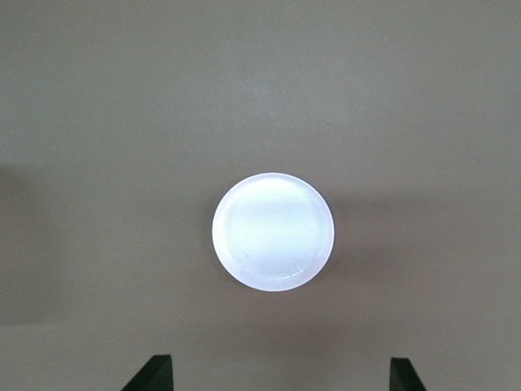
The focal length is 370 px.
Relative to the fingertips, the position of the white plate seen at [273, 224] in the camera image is higher.
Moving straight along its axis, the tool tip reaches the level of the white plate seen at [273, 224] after 16.3 inches.
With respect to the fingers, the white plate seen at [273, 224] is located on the left.
